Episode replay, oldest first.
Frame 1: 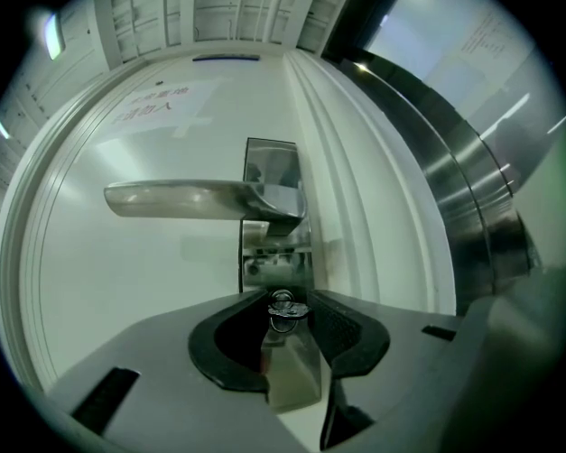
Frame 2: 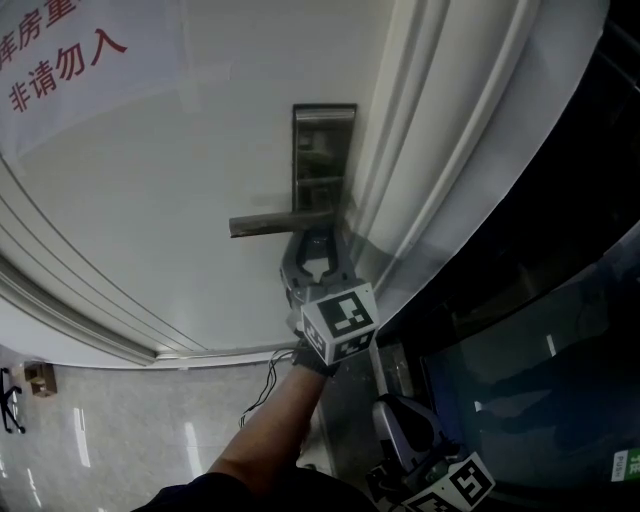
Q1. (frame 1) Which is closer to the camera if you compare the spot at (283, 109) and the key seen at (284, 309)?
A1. That's the key seen at (284, 309).

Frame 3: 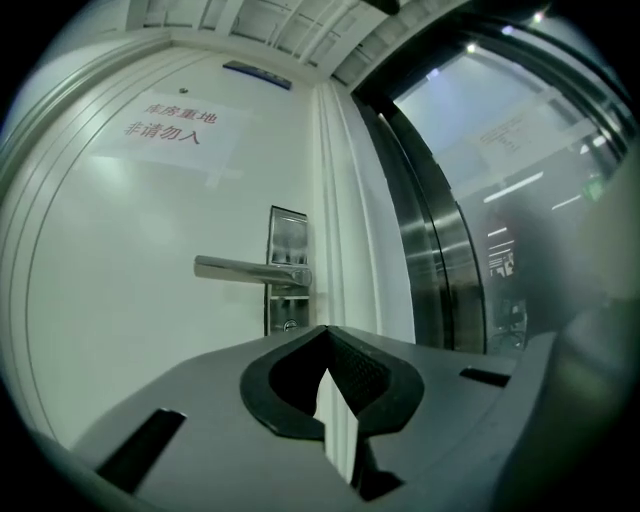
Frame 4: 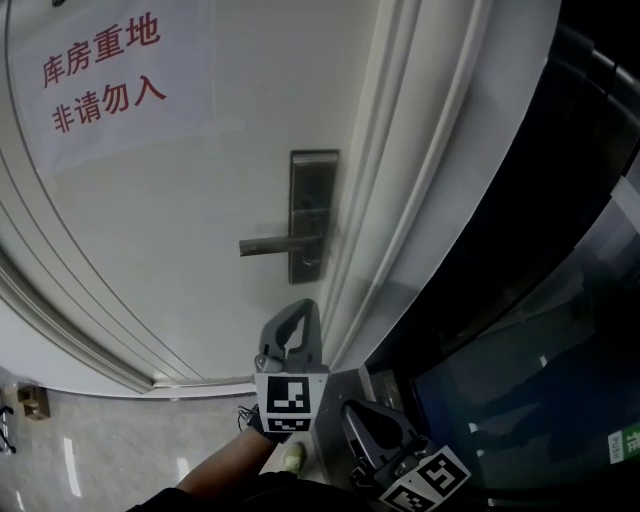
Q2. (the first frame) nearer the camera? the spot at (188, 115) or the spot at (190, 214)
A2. The spot at (190, 214) is closer.

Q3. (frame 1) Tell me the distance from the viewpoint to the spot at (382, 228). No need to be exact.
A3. Looks like 4 inches.

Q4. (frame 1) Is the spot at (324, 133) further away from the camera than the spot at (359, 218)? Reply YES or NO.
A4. YES

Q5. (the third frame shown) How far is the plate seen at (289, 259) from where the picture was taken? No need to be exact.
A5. 9 inches or so.

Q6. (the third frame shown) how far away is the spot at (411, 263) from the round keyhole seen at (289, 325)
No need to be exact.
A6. Approximately 15 inches.

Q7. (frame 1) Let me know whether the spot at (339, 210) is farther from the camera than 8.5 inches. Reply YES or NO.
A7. NO

